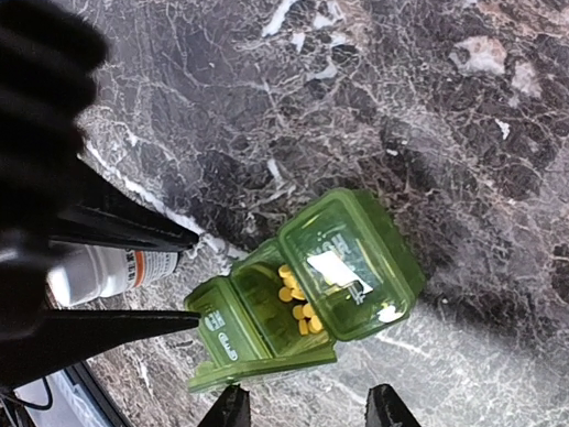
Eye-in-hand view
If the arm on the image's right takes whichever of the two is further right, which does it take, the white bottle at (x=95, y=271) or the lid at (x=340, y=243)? the lid
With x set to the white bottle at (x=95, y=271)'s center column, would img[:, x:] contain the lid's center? yes
